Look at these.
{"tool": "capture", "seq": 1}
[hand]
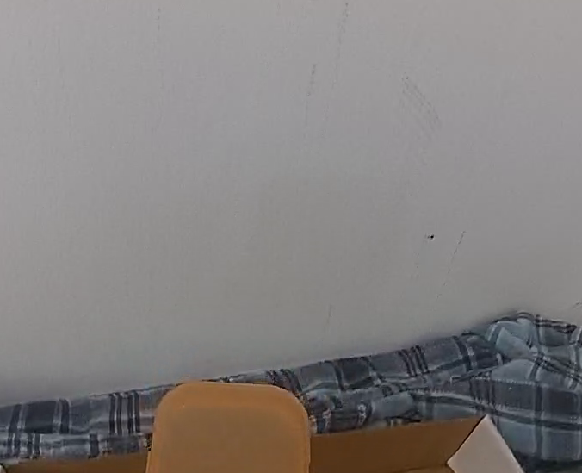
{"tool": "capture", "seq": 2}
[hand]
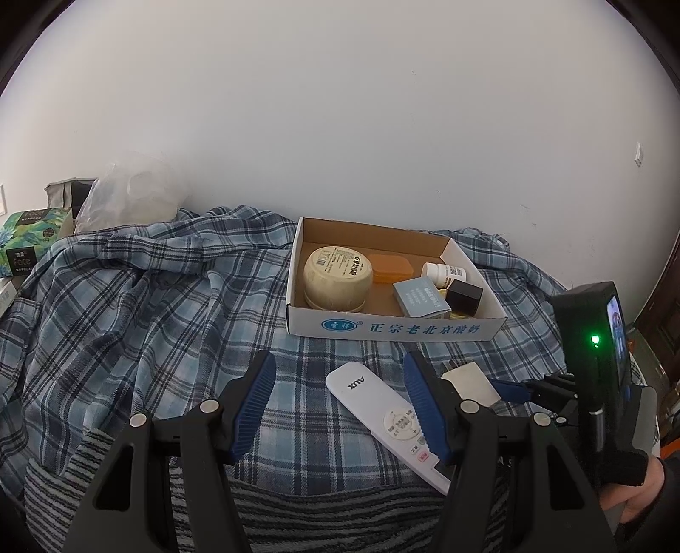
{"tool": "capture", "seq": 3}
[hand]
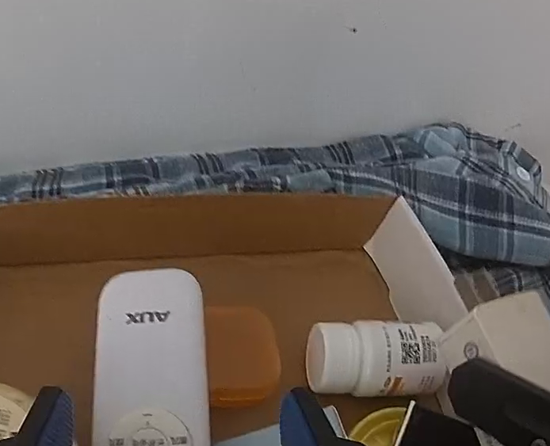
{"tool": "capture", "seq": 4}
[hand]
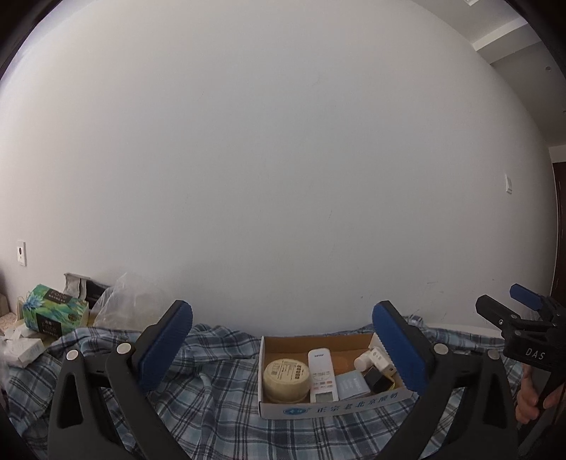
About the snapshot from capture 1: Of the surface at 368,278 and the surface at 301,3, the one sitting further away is the surface at 368,278.
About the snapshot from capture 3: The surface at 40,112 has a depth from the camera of 24.3cm.
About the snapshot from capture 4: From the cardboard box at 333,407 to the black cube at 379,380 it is 9.5cm.
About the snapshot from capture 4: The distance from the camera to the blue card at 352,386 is 26.0cm.
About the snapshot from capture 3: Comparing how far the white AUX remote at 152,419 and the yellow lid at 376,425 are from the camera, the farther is the yellow lid.
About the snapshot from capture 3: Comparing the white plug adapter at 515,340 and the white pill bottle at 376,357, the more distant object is the white pill bottle.
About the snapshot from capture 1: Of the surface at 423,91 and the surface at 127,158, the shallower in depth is the surface at 127,158.
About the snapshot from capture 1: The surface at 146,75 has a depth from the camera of 20.8cm.
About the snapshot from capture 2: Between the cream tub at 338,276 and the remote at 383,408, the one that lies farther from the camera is the cream tub.
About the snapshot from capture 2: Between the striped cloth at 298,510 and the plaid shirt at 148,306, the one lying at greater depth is the plaid shirt.
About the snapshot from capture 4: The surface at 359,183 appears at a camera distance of 47.9cm.
